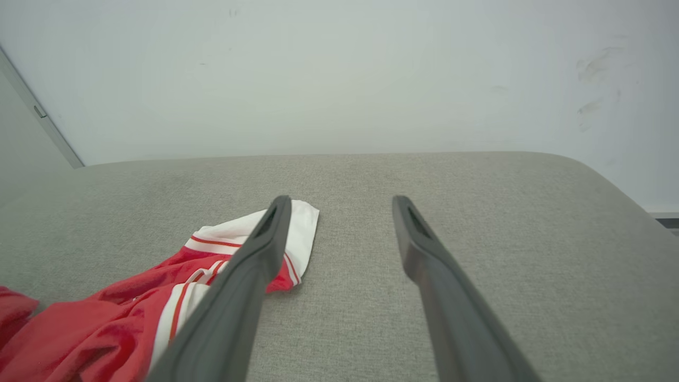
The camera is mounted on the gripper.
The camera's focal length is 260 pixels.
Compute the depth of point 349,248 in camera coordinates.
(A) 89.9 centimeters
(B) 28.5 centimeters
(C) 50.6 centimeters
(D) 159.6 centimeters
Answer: B
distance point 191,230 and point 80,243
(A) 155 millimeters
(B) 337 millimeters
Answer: A
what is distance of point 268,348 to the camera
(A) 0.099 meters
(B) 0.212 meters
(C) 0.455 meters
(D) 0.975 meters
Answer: B
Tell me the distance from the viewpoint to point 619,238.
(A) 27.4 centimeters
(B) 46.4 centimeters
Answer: A
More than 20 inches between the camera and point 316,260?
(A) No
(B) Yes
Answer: A
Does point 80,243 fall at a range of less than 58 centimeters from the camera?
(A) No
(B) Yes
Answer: B
